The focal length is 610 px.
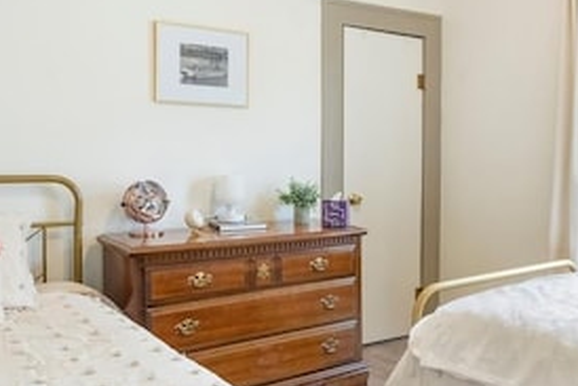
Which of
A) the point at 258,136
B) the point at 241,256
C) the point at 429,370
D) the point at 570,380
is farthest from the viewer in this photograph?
the point at 258,136

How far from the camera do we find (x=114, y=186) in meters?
3.09

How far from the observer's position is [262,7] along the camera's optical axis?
3442 millimetres

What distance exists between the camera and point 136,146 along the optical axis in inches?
123

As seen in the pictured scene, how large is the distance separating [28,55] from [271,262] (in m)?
1.41

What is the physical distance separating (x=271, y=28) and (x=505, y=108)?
1502 mm

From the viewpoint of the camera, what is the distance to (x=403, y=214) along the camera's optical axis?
158 inches

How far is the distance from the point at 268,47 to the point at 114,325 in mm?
1909

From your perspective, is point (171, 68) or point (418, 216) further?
point (418, 216)

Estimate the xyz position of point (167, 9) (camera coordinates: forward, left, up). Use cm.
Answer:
(319, 59, 93)

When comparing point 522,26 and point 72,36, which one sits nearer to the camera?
point 72,36

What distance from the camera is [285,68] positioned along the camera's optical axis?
353 centimetres

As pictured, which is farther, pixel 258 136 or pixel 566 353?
pixel 258 136

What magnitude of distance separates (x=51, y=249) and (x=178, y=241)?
614 millimetres

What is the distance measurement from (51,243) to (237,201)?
87cm

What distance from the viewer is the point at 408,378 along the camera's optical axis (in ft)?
7.87

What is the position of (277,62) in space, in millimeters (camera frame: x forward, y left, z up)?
(3504, 44, 742)

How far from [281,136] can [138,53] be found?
89 centimetres

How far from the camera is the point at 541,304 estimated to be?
7.15 feet

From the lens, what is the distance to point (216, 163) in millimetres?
3358

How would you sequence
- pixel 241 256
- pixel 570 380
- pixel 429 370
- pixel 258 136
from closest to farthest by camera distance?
pixel 570 380 → pixel 429 370 → pixel 241 256 → pixel 258 136

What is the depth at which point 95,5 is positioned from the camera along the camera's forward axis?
301 cm

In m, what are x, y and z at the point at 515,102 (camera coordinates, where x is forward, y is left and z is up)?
(3.60, -1.40, 0.56)
